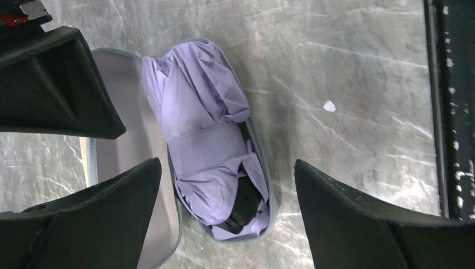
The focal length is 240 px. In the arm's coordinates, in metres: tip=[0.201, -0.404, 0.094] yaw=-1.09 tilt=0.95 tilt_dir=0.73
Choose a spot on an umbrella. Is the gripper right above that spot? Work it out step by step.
Umbrella: at (204, 145)
Spot straight below the gripper: (238, 161)
Gap right in the image ≈ -0.025 m
Gap up in the image ≈ 0.011 m
Image right, in the arm's axes = (cos(yaw), sin(yaw)) = (cos(-1.09), sin(-1.09)) = (0.462, -0.887)
Image up, in the arm's axes = (-sin(yaw), cos(yaw)) = (0.887, 0.462)
Move = gap right × image right + gap up × image up = -0.025 × (0.462, -0.887) + 0.011 × (0.887, 0.462) = (-0.002, 0.027) m
Goal = tip + move = (0.201, -0.404) + (-0.002, 0.027) = (0.199, -0.377) m
Length of the move = √((-0.002)² + 0.027²) = 0.027 m
Lined up (within 0.02 m)? 0.027 ≥ 0.02, so no
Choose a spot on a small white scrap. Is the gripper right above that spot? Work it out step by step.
Small white scrap: at (329, 105)
Spot straight below the gripper: (238, 161)
Gap right in the image ≈ 0.062 m
Gap up in the image ≈ 0.045 m
Image right, in the arm's axes = (cos(yaw), sin(yaw)) = (cos(-1.09), sin(-1.09)) = (0.462, -0.887)
Image up, in the arm's axes = (-sin(yaw), cos(yaw)) = (0.887, 0.462)
Move = gap right × image right + gap up × image up = 0.062 × (0.462, -0.887) + 0.045 × (0.887, 0.462) = (0.069, -0.034) m
Goal = tip + move = (0.201, -0.404) + (0.069, -0.034) = (0.270, -0.438) m
Length of the move = √(0.069² + (-0.034)²) = 0.077 m
Lined up (within 0.02 m)? 0.077 ≥ 0.02, so no
